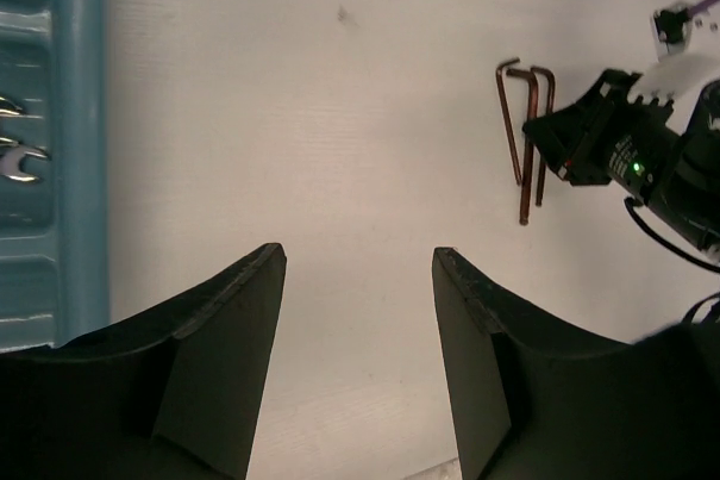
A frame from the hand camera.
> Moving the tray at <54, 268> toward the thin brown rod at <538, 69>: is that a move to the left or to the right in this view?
right
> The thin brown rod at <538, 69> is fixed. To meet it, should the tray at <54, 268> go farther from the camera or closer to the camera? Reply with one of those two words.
farther
